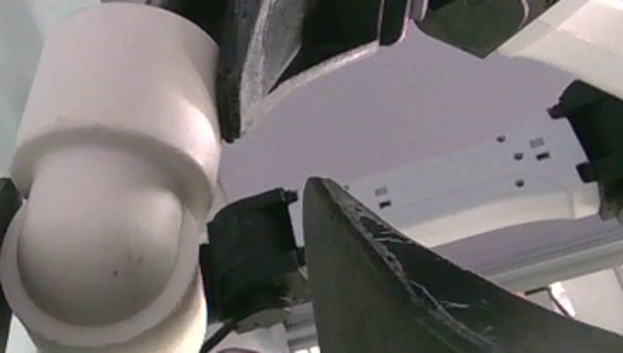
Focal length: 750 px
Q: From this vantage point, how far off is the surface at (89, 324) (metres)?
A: about 0.115 m
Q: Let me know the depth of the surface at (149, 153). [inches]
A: about 4.7 in
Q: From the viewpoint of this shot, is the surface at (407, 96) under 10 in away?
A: no
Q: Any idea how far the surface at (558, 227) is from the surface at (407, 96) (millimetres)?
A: about 209 mm
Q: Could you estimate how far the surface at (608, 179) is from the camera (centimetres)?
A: about 49.5 cm
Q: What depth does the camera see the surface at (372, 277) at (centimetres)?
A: about 10.0 cm
